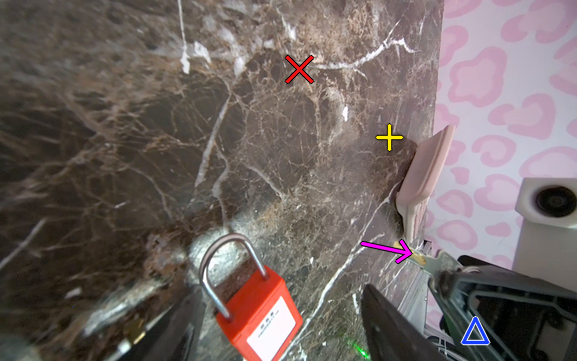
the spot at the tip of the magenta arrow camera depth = 12 cm.
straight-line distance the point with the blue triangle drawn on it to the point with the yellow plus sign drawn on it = 18 cm.
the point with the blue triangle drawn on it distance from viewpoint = 12 cm.
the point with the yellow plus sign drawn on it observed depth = 24 cm.
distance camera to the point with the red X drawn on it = 13 cm.
